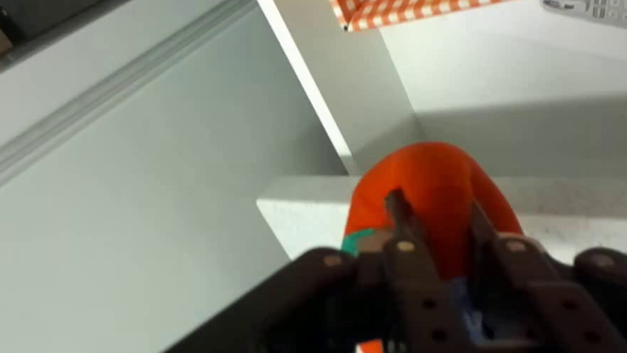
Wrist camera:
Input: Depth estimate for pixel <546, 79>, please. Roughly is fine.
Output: about 0.36 metres
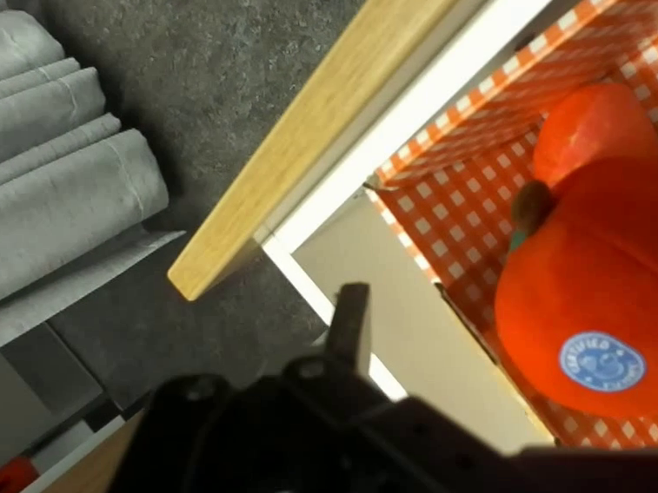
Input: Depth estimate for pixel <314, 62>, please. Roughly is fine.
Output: about 1.34 metres
